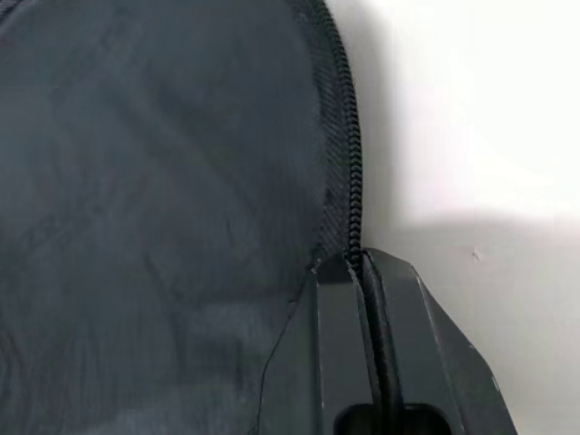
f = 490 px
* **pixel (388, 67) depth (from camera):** 11.2 cm
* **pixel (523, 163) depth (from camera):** 9.4 cm
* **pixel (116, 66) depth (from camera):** 14.0 cm
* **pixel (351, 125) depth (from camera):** 10.2 cm
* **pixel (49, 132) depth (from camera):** 14.6 cm
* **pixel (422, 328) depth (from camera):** 6.8 cm
